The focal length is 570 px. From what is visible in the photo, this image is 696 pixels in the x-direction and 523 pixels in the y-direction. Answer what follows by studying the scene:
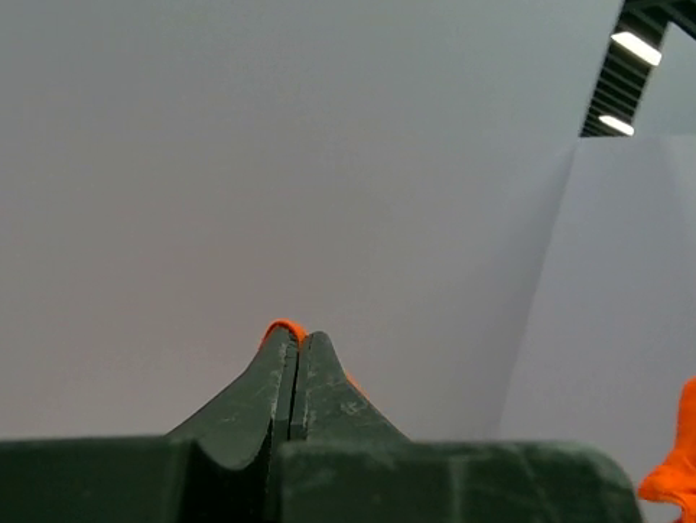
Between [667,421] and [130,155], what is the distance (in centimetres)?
87.3

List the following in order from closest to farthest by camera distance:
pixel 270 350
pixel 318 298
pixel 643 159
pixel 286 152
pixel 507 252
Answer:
pixel 270 350
pixel 286 152
pixel 318 298
pixel 643 159
pixel 507 252

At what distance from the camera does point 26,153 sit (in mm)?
646

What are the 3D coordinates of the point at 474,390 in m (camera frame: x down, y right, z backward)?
(0.255, 0.248, -1.115)

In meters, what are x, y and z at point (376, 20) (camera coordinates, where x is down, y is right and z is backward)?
(-0.345, 0.040, -0.821)

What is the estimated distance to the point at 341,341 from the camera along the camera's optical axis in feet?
3.053

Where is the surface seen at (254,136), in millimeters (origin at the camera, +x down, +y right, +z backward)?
(-171, -128, -773)

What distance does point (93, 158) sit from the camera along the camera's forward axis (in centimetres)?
68.2

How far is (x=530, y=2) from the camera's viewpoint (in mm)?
946

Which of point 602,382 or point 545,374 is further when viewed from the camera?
point 545,374

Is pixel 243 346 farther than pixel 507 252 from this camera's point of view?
No

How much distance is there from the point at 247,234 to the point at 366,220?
0.641 feet

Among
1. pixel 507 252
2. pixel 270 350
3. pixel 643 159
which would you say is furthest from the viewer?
pixel 507 252

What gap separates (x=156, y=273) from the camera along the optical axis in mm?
754

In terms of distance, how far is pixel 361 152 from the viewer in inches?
33.91

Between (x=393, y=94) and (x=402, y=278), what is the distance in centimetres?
29.7

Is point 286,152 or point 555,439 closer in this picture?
point 286,152

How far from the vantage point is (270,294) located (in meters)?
0.844

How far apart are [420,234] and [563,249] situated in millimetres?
309

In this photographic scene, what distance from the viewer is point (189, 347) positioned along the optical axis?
801 mm

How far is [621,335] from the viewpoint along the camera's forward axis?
95.7cm

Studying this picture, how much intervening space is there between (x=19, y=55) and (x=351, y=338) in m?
0.608

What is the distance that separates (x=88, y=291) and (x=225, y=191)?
0.728 feet
